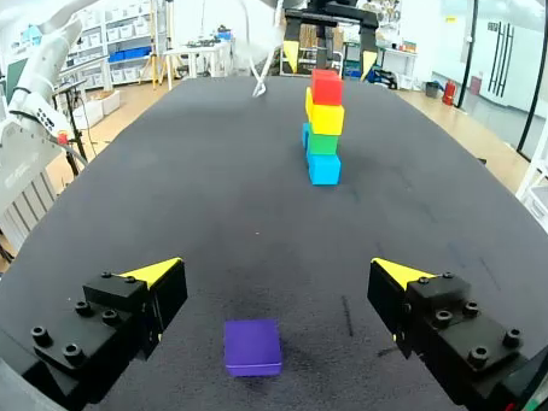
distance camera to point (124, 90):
3501 mm
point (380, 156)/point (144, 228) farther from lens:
Point (380, 156)
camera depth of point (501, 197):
277 mm
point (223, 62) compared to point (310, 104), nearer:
Point (310, 104)
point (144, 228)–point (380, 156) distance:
331 mm
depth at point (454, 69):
3297 mm
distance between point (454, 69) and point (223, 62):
4064 mm
